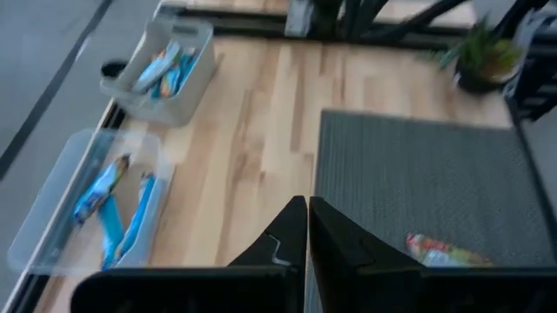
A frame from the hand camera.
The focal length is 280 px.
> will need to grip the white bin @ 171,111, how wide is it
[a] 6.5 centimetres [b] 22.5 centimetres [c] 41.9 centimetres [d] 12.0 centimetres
b
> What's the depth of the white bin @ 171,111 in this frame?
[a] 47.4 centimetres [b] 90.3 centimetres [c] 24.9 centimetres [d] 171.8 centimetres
a
